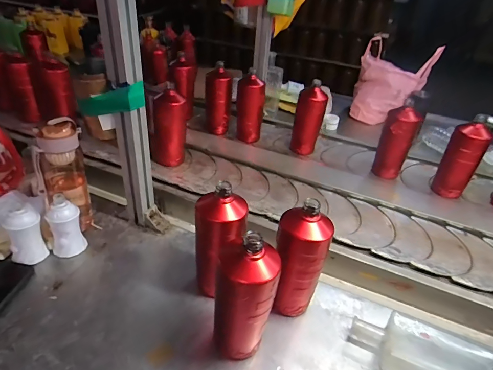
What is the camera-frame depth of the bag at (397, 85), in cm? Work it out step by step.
Edges: (380, 35), (360, 122)
Physical size across the line of sight: about 31.7 cm
Size in pixels = sqrt((380 - 360)^2 + (122 - 35)^2) = 89 px
Focal length: about 340 px
Depth = focal length * physical size / size in pixels = 340 * 31.7 / 89 = 121.1 cm
